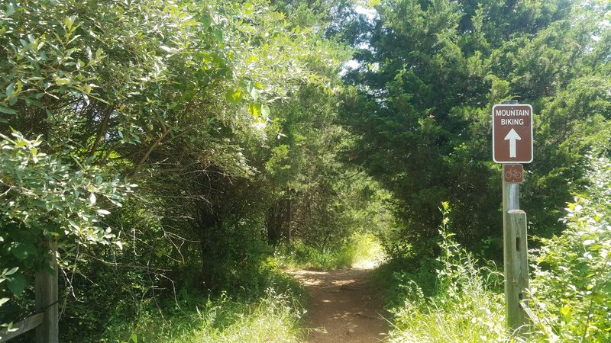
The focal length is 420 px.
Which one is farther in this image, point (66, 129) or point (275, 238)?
point (275, 238)

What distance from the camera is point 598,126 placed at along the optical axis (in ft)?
23.2

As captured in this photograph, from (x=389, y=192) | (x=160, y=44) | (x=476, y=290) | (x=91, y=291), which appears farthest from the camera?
(x=389, y=192)

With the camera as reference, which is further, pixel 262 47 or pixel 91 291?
pixel 91 291

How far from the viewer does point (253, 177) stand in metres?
7.17

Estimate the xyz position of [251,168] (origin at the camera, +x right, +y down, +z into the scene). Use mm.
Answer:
(-786, -50, 6207)

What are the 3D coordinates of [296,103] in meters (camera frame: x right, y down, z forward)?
(-0.17, -1.31, 8.17)

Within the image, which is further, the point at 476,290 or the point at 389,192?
the point at 389,192

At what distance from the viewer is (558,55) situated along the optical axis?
7.80 metres

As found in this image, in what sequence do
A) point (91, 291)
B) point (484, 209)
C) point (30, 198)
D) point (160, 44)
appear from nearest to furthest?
point (30, 198)
point (160, 44)
point (91, 291)
point (484, 209)

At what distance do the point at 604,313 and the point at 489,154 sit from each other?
516 cm

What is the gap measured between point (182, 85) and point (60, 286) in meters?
3.09

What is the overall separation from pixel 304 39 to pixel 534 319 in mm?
3353

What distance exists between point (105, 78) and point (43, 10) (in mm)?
620

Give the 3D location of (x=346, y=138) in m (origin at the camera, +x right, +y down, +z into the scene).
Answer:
(1.01, -0.82, 10.50)

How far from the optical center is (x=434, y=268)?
7.64 metres

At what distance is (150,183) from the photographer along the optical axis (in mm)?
5223

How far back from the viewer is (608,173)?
4.98 m

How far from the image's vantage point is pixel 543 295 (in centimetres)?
381

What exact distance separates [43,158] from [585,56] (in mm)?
9217

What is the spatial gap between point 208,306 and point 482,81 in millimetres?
6268

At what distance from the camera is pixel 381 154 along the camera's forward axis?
830 centimetres

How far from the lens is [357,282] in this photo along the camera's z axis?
10688 millimetres
